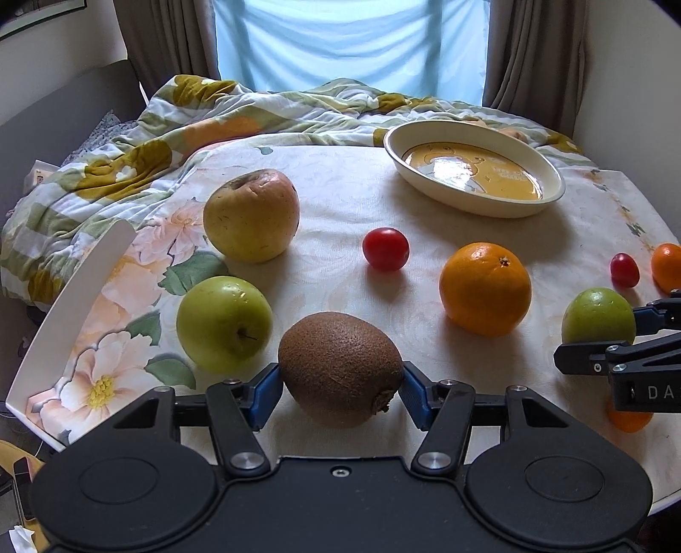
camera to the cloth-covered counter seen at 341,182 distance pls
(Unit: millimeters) 300mm
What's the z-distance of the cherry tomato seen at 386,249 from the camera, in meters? 0.205m
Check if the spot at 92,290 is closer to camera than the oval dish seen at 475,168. Yep
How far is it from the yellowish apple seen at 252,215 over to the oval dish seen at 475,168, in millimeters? 255mm
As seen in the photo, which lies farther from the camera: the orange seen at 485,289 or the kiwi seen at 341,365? The orange
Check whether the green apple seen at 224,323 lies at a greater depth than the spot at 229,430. Yep
